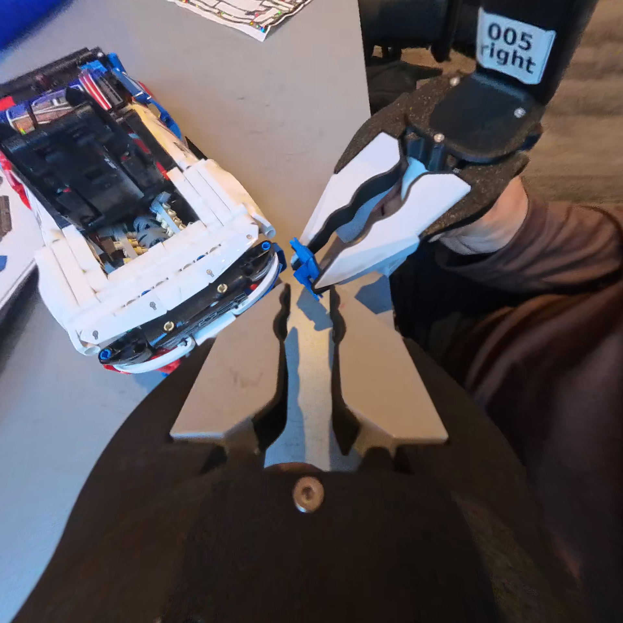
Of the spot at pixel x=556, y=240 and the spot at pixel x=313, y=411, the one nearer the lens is the spot at pixel x=313, y=411.
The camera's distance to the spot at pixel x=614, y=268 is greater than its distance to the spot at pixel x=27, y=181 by 9.0 cm.
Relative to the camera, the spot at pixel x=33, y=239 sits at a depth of 21.2 cm.
